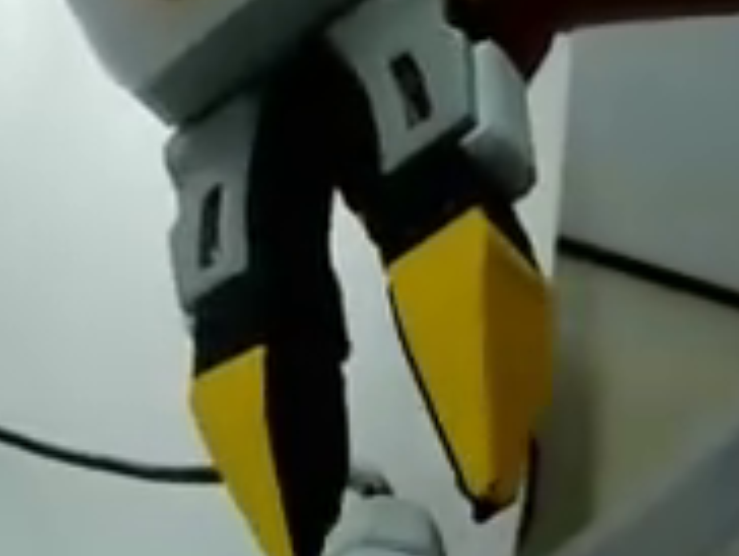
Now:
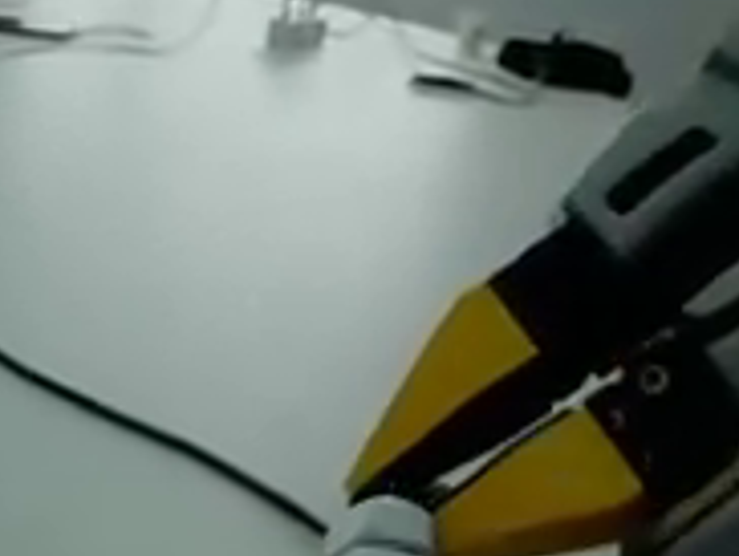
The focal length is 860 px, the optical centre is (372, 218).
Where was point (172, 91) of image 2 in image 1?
hidden
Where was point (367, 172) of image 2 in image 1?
hidden
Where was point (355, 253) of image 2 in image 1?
hidden
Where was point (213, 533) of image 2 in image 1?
[50, 495]
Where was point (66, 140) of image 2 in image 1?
out of view
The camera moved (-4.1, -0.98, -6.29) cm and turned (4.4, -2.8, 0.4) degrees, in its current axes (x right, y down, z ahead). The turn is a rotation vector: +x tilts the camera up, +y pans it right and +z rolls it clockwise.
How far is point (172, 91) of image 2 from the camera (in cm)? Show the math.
In image 1: hidden, so can't triangulate
Depth ~ 108.9 cm
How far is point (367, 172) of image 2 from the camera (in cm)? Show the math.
In image 1: hidden, so can't triangulate
Depth ~ 93.5 cm
